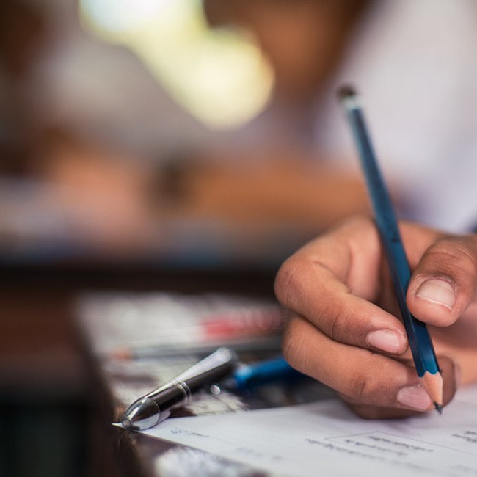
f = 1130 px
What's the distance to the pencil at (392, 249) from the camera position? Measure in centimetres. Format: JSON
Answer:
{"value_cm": 49.7}
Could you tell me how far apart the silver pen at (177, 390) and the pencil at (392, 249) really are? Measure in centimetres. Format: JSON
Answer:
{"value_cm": 11.1}
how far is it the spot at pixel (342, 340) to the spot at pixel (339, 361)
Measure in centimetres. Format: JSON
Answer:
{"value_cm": 0.9}
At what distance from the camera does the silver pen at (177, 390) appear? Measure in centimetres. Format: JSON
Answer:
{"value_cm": 47.7}
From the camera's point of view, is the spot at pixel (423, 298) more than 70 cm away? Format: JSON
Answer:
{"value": false}
